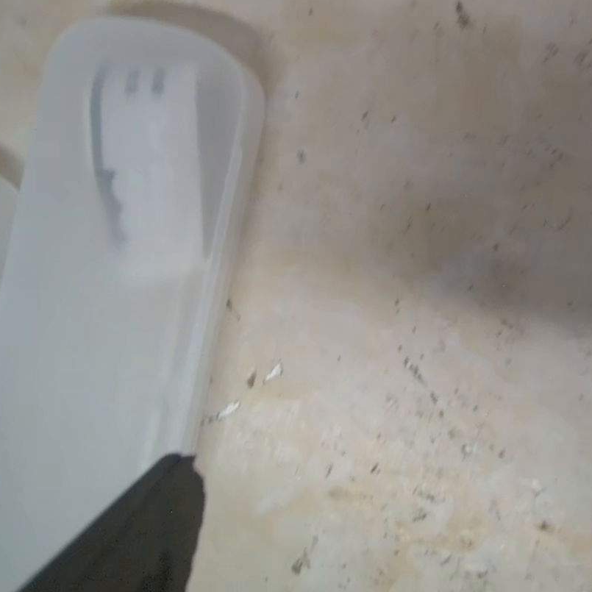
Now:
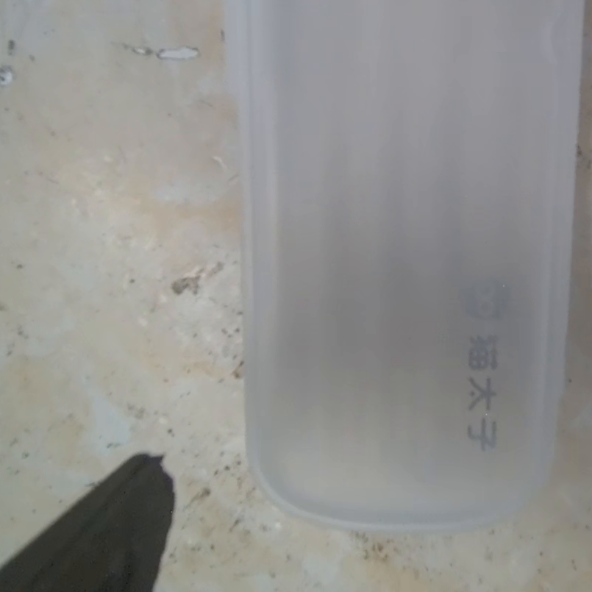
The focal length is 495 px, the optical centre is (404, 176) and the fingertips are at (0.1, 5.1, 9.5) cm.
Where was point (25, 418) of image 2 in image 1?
out of view
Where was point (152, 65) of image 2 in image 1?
[217, 427]
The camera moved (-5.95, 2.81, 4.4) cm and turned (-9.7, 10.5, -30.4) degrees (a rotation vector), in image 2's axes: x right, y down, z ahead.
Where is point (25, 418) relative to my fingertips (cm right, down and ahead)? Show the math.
Same point in image 1: out of view, so can't triangulate
Depth ≈ 13.2 cm
Right of the camera ≈ -10.2 cm
Down from the camera ≈ 6.0 cm
Offset = (right, down, depth) - fingertips = (-10.2, 6.0, 13.2) - (0.1, 5.1, 9.5) = (-10.3, 0.9, 3.7) cm
Would closing now pinch that exact spot? no
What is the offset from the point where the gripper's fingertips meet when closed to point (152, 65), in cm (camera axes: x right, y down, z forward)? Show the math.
Same point in image 1: (217, 427)
Lens distortion: small, but non-square pixels can throw off triangulation
Depth ≈ 12.2 cm
Right of the camera ≈ -6.2 cm
Down from the camera ≈ -2.5 cm
Offset = (right, down, depth) - fingertips = (-6.2, -2.5, 12.2) - (0.1, 5.1, 9.5) = (-6.3, -7.6, 2.7) cm
Would closing now pinch that exact spot? no
